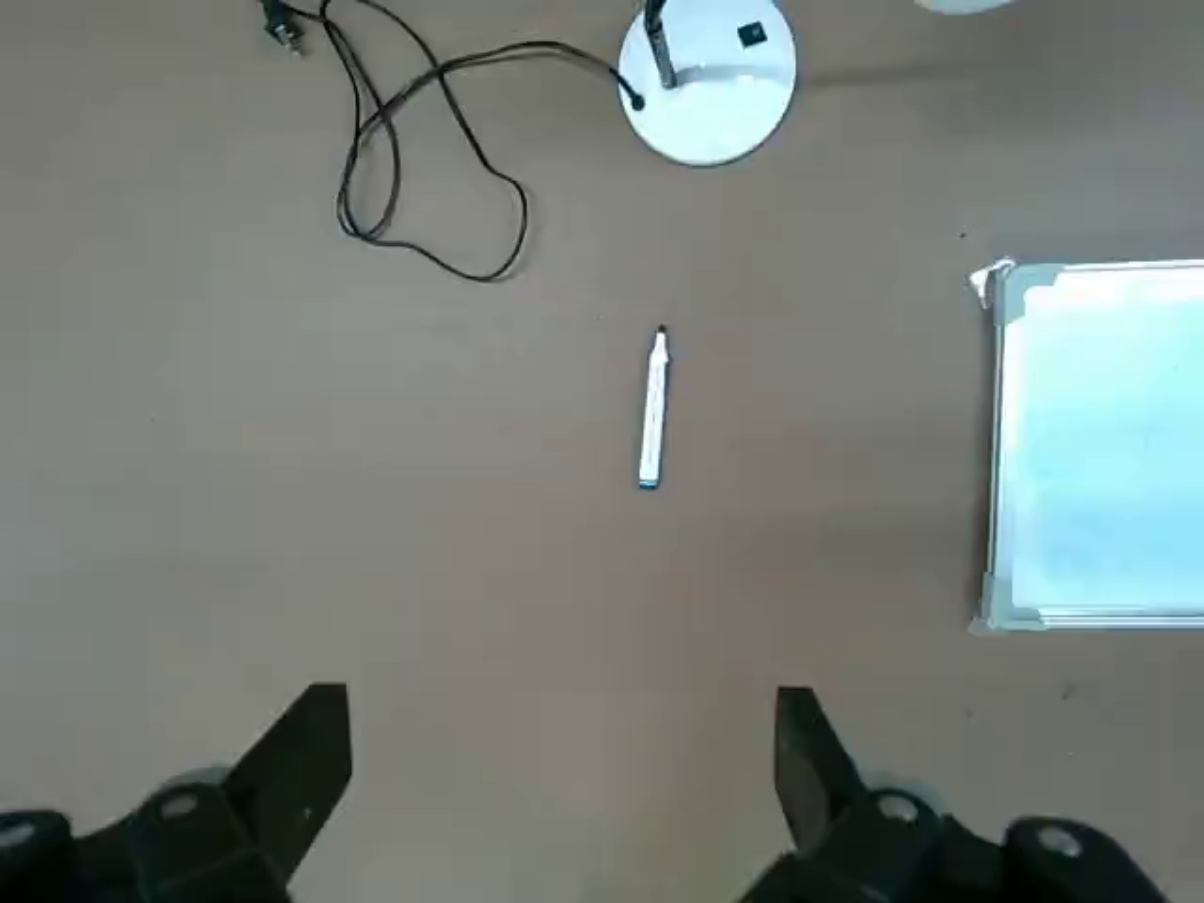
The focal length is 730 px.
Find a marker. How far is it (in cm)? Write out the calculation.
Position in the image: (651, 411)
Edge pixels: (648, 490), (662, 327)
Size in the image = √((662 - 648)² + (490 - 327)²) = 164 px
Physical size ≈ 13.7 cm
Depth = focal length × physical size / size in the image = 730 × 13.7 / 164 = 61.0 cm
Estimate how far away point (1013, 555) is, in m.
0.596
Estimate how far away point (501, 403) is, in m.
0.630
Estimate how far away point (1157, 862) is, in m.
0.627
